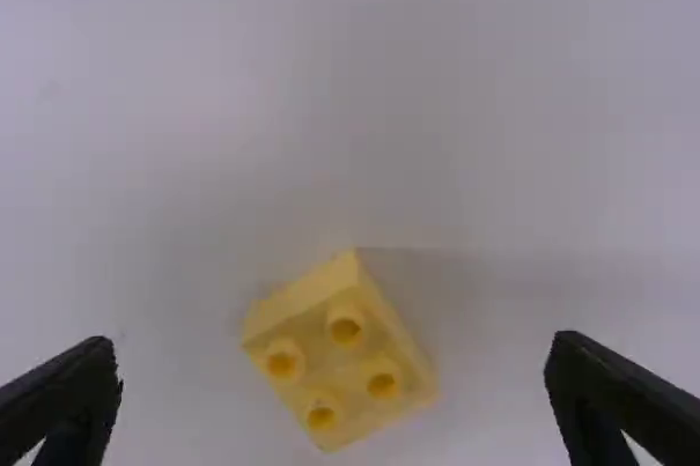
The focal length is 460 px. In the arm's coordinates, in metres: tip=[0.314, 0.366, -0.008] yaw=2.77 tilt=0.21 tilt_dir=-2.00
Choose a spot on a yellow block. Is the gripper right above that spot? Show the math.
Yellow block: pixel (347, 359)
Spot straight below the gripper: (334, 348)
Error right in the image ≈ 0.003 m
Error up in the image ≈ -0.003 m
Image right, in the arm's axes = (cos(yaw), sin(yaw)) = (cos(2.77), sin(2.77)) = (-0.932, 0.363)
Image up, in the arm's axes = (-sin(yaw), cos(yaw)) = (-0.363, -0.932)
Move = error right × image right + error up × image up = 0.003 × (-0.932, 0.363) + (-0.003) × (-0.363, -0.932) = (-0.002, 0.004) m
Target = tip + move = (0.314, 0.366) + (-0.002, 0.004) = (0.312, 0.370) m
Distance to move = √((-0.002)² + 0.004²) = 0.004 m
Lined up (within 0.02 m)? 0.004 < 0.02, so yes
